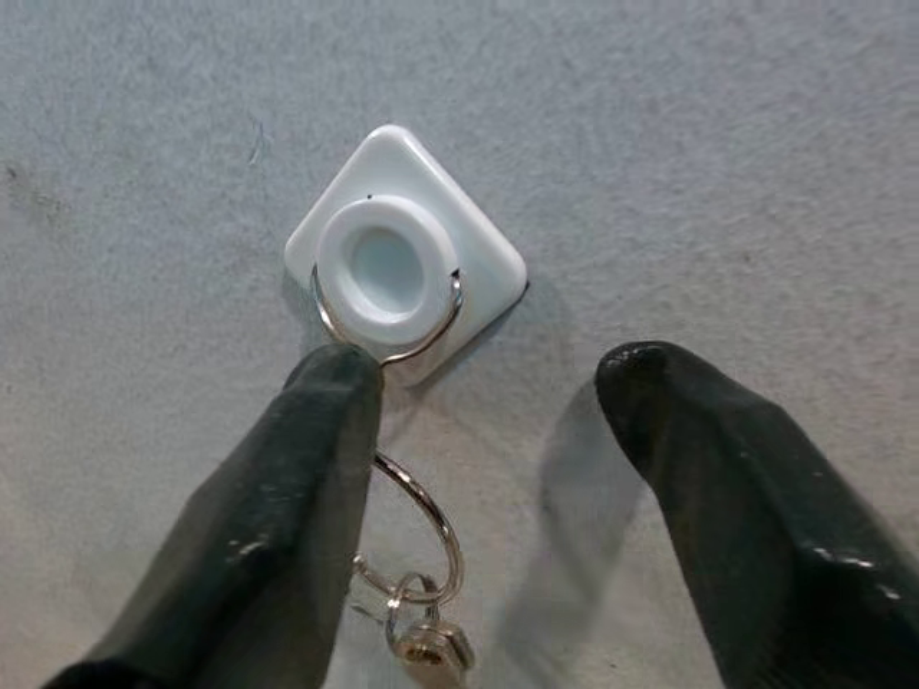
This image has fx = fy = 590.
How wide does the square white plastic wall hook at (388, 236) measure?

Approx. 4.1 centimetres

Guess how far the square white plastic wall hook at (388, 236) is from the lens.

Approx. 10.9 centimetres

